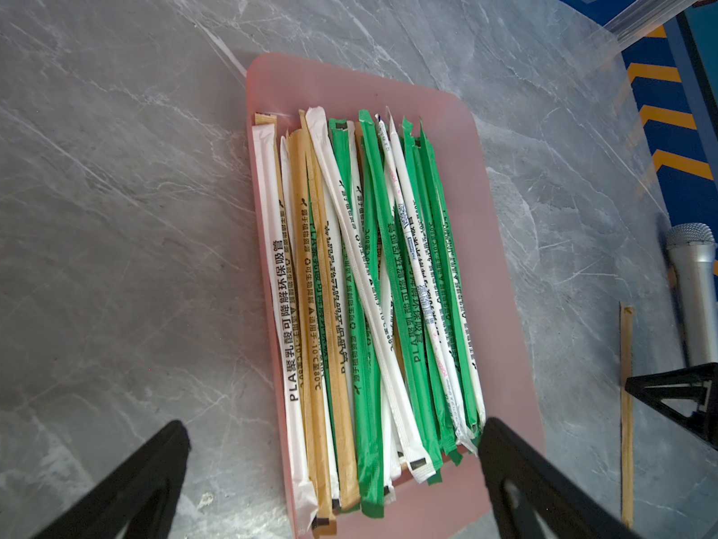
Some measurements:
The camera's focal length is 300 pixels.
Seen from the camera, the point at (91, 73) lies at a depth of 6.3 inches.
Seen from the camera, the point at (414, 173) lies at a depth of 9.9 inches.
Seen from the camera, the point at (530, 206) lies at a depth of 13.6 inches.
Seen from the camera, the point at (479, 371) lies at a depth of 10.4 inches.
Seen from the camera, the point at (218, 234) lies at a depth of 7.1 inches.
